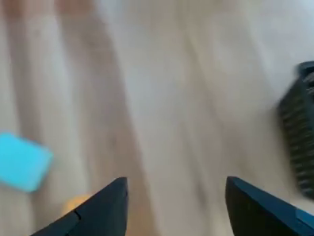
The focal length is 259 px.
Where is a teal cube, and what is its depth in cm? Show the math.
Location: (14, 161)
Opposite edges: (6, 185), (24, 138)
Apparent size = sqrt((24 - 6)**2 + (185 - 138)**2) = 50 px
Physical size ~ 3.2 cm
Distance = focal length * physical size / apparent size = 259 * 3.2 / 50 = 16.6 cm
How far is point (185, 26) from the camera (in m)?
0.239
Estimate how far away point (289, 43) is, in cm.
25.2
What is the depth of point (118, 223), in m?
0.088
